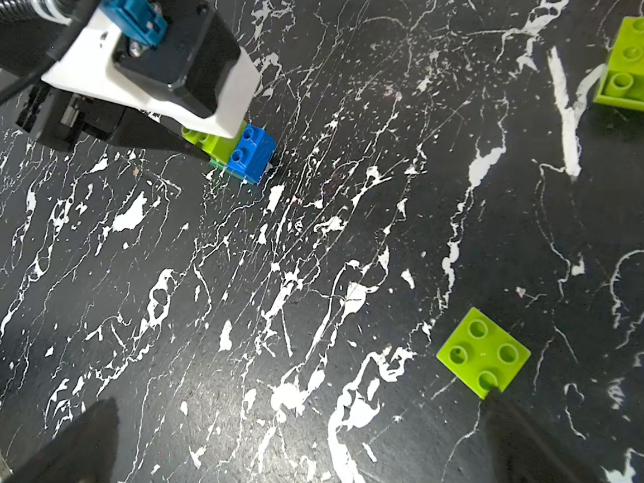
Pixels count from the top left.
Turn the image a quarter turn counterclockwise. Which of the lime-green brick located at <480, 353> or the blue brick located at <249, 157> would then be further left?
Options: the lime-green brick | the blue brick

the blue brick

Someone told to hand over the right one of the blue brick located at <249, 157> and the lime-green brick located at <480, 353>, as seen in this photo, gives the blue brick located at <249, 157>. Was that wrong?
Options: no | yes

yes

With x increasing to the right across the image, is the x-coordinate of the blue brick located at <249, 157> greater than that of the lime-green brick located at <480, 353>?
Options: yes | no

no

